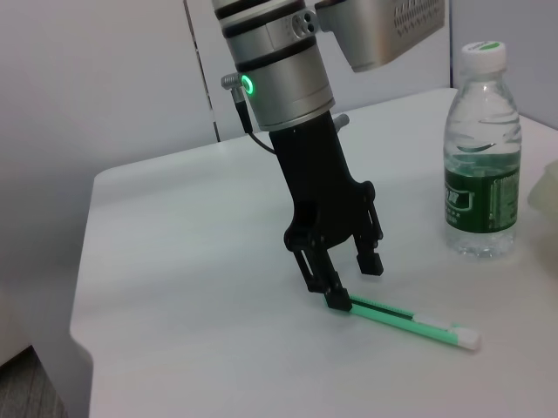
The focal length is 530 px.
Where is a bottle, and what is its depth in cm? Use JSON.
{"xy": [479, 157], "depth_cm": 42.0}
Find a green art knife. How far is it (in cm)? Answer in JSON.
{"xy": [405, 318], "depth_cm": 40.3}
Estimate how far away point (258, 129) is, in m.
0.86
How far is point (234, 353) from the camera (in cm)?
41.2
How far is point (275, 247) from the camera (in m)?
0.54
